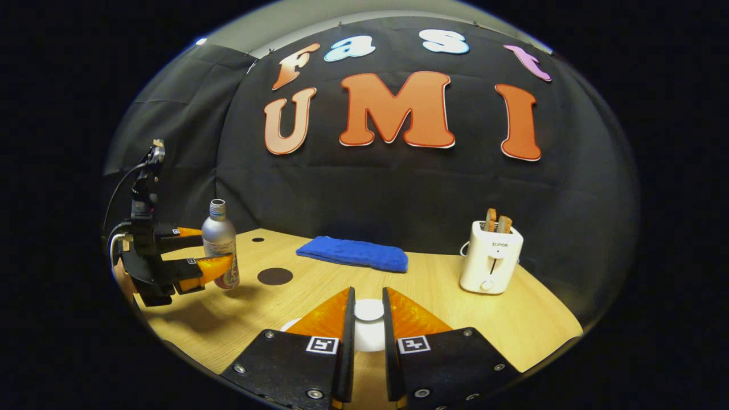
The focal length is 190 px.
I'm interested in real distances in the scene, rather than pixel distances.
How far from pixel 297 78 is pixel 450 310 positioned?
113.1 centimetres

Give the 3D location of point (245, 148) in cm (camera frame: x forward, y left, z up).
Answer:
(81.6, 67.8, 38.9)

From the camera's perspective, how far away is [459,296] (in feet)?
1.115

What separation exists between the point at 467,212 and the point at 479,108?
38.1cm

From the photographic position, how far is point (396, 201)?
59.6 cm

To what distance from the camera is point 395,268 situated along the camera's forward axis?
490mm

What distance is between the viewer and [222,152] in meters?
0.840

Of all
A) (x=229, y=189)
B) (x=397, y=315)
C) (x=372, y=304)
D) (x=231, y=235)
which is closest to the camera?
(x=397, y=315)

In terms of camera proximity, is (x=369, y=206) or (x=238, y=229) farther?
(x=238, y=229)

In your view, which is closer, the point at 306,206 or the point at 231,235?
the point at 231,235

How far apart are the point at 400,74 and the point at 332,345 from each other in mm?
741

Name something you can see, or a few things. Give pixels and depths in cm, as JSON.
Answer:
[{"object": "white lid", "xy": [369, 336], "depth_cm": 8.8}, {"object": "dark round coaster", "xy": [274, 276], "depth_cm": 42.6}, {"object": "blue folded cloth", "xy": [353, 253], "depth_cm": 56.9}, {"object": "wooden table", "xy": [444, 296], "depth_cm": 35.1}, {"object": "white toaster", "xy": [491, 256], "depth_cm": 30.2}, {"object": "bottle", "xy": [216, 228], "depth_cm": 21.6}]

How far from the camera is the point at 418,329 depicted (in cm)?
8.0

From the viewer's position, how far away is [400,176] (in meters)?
0.569

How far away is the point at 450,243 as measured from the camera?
0.563m

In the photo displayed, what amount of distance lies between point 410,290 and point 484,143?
19.98 inches

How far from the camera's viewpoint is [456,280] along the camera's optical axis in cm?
41.6

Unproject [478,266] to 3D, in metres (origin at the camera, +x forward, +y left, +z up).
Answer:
(0.328, -0.246, -0.141)
